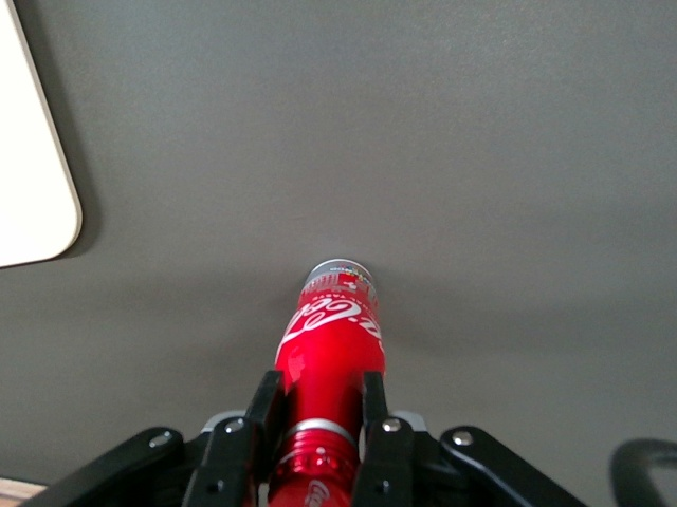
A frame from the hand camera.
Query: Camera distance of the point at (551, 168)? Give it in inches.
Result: Estimated at 10.5 inches.
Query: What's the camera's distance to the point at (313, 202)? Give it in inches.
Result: Around 10.8 inches.
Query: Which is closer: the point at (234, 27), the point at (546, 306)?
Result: Closer: the point at (234, 27)
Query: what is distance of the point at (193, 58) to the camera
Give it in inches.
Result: Approximately 10.0 inches.
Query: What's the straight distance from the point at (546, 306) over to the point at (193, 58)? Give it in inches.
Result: ~11.5 inches
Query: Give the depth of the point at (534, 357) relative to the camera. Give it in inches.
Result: Depth: 11.9 inches.
